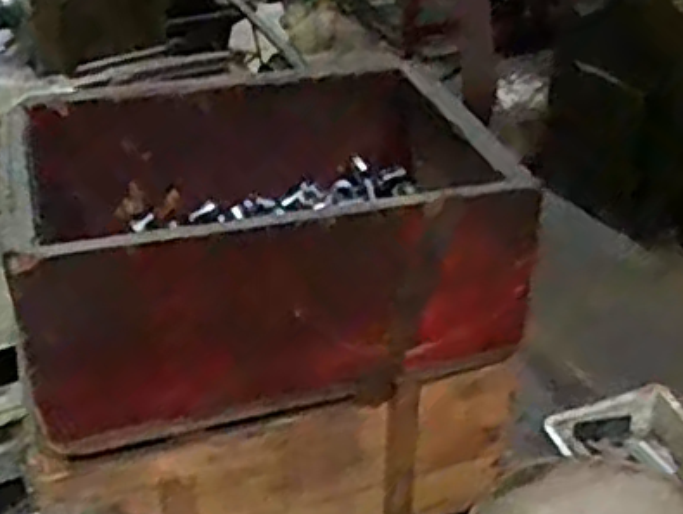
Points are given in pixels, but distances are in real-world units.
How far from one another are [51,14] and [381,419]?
2.692ft

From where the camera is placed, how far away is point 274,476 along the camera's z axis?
729 mm

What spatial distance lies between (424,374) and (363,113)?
0.246 meters

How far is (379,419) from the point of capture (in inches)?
28.80

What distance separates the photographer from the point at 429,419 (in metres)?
0.752

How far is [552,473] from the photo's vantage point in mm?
682

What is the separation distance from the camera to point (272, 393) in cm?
68.4

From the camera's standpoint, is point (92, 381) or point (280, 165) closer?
point (92, 381)

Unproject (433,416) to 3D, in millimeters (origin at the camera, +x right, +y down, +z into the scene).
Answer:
(71, 123, 753)

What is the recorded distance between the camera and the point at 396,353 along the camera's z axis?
2.306 ft

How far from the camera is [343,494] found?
76.0 centimetres

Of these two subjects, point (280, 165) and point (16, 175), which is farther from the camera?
point (280, 165)

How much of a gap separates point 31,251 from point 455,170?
0.397 metres

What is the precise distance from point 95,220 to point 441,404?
1.067 feet

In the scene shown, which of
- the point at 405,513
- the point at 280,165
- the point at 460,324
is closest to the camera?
the point at 460,324

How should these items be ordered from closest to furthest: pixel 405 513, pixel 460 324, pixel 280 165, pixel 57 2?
pixel 460 324 → pixel 405 513 → pixel 280 165 → pixel 57 2

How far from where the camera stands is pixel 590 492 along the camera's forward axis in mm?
641

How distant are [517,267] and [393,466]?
192mm

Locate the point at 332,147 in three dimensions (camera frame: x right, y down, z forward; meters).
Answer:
(-0.008, -0.097, 0.859)

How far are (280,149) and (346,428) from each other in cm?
26.8

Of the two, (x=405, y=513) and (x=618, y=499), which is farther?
(x=405, y=513)

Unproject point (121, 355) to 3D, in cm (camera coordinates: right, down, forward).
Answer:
(-14.0, 6.3, 62.6)

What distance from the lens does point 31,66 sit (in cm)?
132.4
